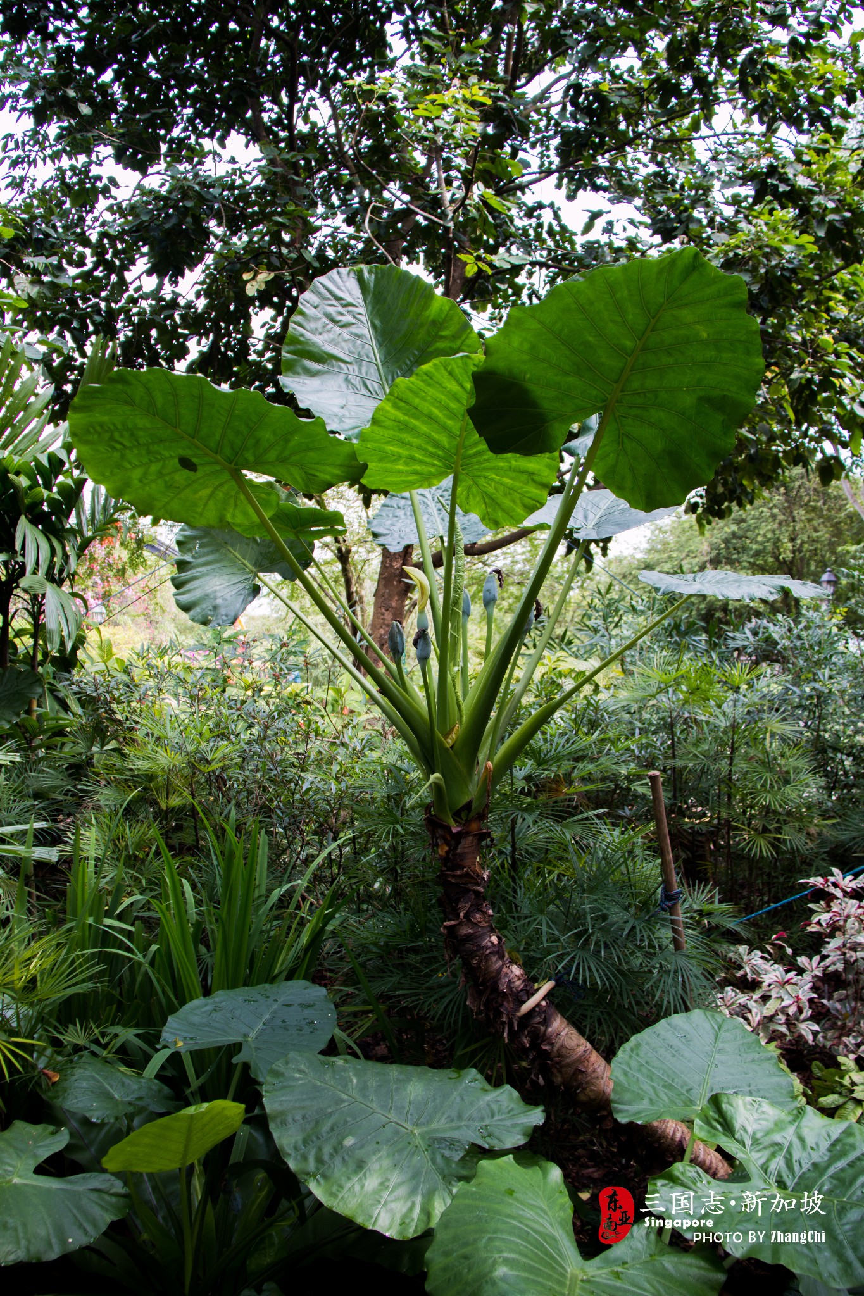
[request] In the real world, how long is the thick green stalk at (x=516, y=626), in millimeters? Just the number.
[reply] 951
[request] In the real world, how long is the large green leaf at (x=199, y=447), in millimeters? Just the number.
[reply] 783
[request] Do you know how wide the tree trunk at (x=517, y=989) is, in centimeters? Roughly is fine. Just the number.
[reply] 15
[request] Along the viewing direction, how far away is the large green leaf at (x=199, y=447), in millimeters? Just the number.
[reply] 2190
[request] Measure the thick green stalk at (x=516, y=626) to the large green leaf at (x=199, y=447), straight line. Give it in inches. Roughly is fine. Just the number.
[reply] 38
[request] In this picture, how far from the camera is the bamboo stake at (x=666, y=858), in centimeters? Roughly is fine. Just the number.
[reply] 244
